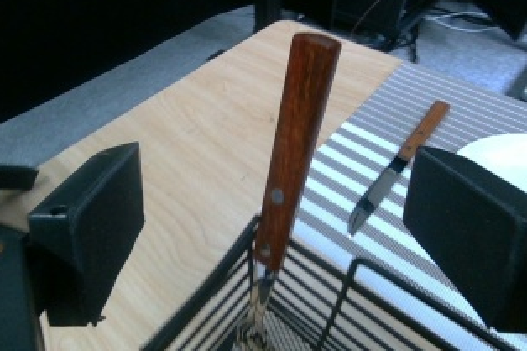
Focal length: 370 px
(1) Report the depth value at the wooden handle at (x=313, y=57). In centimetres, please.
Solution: 11.7 cm
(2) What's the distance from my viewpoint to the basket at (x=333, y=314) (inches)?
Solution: 6.7 in
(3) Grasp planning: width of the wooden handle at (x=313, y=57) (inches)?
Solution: 0.5 in
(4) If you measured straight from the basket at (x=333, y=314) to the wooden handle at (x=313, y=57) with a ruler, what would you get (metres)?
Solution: 0.121 m
